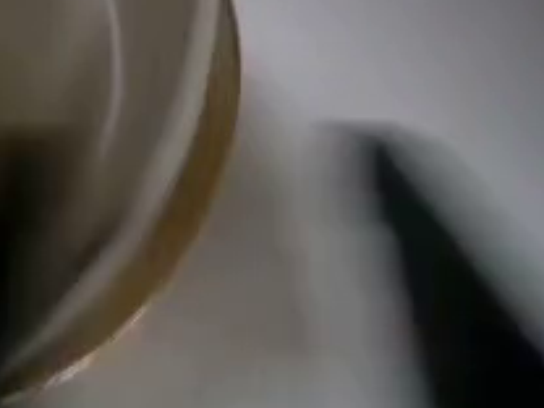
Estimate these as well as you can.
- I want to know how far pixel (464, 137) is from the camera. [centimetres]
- 19.3cm.
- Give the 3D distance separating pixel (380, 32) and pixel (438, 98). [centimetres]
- 2.0cm.
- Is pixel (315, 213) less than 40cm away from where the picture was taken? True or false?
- True.
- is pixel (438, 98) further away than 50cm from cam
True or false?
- False.
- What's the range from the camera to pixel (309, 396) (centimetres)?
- 18.6cm.
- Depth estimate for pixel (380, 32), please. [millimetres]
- 200mm.
